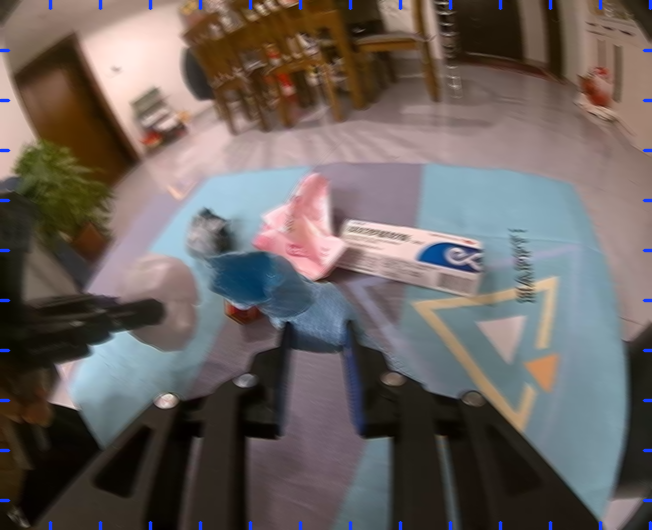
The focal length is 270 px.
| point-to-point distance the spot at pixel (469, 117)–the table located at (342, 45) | 77.6 cm |
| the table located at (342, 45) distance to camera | 108.1 cm |
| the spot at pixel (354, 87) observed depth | 127.7 cm |
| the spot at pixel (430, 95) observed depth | 136.3 cm |
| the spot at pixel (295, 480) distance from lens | 14.6 cm |
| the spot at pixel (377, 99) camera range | 146.9 cm |
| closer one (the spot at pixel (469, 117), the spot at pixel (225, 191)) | the spot at pixel (225, 191) |
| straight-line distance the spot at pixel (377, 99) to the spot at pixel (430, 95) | 35.5 cm |
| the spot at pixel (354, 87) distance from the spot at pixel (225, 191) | 127.7 cm |
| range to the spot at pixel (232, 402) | 6.6 cm |
